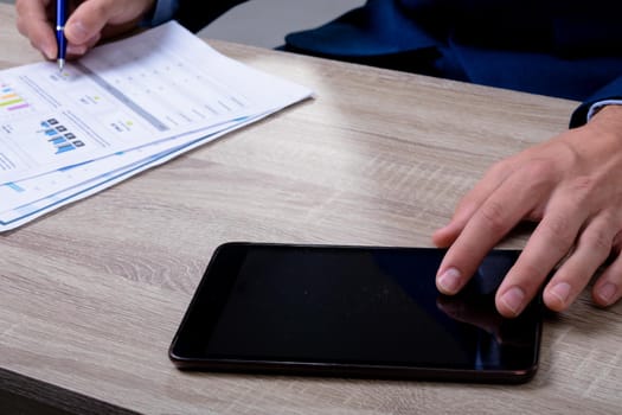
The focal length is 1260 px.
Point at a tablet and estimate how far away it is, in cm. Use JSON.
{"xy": [354, 317], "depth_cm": 70.8}
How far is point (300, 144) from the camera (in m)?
0.909
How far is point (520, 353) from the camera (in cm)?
67.8
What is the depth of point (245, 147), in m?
0.906
